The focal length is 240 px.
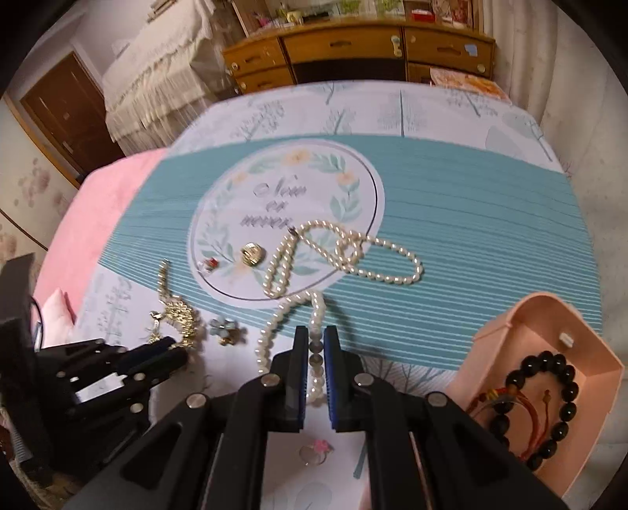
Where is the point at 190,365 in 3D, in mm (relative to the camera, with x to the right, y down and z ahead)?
(-105, 80, 172)

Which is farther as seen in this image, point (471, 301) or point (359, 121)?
point (359, 121)

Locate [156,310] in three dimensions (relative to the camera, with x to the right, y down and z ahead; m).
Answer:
(-0.164, 0.042, 0.206)

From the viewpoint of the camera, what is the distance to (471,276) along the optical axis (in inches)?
5.87

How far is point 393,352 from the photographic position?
0.469ft

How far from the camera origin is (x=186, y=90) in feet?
2.90

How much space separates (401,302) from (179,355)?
0.563ft

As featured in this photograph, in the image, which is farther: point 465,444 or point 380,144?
point 380,144

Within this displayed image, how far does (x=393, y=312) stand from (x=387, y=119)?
241 mm

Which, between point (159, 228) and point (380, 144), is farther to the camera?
point (159, 228)

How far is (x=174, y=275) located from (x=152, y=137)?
5.774 feet

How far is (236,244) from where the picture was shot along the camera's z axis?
0.21m

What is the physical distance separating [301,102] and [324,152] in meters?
0.16

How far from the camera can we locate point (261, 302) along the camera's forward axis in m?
0.18

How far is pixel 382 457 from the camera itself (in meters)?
0.04

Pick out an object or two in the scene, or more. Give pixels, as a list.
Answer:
- dark bead bracelet (550, 400)
- pink jewelry box (557, 345)
- pink-flower ring (318, 448)

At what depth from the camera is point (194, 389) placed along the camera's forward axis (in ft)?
0.53

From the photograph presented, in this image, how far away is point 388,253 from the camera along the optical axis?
6.84 inches
